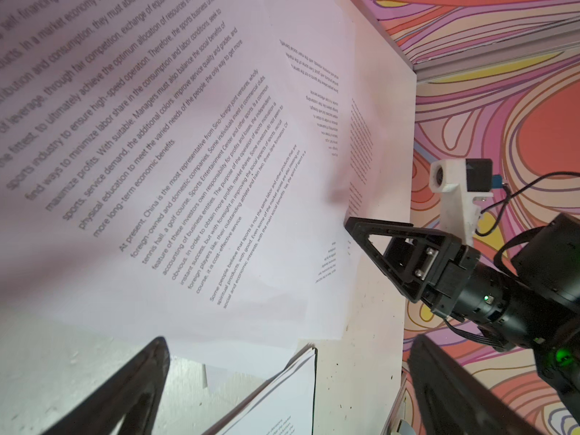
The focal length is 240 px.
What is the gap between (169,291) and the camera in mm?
142

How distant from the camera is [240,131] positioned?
172mm

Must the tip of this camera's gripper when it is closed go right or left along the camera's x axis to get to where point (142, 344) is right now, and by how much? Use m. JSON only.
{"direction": "left", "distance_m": 0.079}

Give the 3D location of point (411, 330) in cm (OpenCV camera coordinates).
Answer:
(32.3, 28.0, 65.5)

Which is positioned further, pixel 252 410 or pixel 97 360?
pixel 252 410

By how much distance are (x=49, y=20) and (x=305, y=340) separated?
278 millimetres

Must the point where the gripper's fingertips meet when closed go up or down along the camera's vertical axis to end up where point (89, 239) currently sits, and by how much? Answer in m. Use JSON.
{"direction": "up", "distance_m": 0.040}

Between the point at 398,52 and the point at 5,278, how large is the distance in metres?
0.568

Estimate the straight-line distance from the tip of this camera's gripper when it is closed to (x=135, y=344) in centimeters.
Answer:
8.9

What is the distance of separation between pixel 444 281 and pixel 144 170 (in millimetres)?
247

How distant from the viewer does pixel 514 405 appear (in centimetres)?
53.5

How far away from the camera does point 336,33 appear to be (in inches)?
10.22

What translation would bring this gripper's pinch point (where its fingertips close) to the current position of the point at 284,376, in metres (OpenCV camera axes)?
(-0.004, 0.091, 0.139)

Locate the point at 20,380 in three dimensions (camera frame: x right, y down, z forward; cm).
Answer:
(-10.8, 6.1, 9.7)

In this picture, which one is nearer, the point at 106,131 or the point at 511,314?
the point at 106,131

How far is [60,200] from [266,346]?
0.569 ft

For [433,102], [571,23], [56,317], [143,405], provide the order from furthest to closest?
[433,102], [571,23], [56,317], [143,405]

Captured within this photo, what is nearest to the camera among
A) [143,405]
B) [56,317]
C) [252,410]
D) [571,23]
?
[143,405]

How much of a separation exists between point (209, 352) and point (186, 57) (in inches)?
6.87

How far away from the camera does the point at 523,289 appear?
24.5cm

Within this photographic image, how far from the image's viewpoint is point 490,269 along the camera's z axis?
9.91 inches

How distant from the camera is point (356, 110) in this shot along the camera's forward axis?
12.34 inches

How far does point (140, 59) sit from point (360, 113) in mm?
267

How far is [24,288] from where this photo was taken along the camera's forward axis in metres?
0.096

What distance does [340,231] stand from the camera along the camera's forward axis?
0.303 m

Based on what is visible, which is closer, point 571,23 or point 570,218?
point 570,218

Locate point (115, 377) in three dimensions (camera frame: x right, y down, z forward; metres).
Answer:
(-0.051, 0.044, 0.072)
